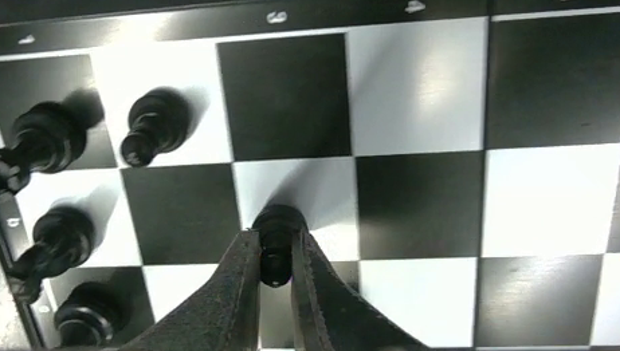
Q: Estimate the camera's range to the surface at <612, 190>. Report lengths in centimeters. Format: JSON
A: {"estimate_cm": 14.8}
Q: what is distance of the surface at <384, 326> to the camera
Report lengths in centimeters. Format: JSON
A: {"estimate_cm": 8.7}
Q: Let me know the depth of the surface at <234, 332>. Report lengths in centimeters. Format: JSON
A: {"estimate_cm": 8.4}
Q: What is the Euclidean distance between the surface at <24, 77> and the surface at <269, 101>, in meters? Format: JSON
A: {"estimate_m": 0.064}
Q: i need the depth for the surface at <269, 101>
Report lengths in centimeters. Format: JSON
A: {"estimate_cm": 14.4}
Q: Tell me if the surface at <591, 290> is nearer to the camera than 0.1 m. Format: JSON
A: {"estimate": false}
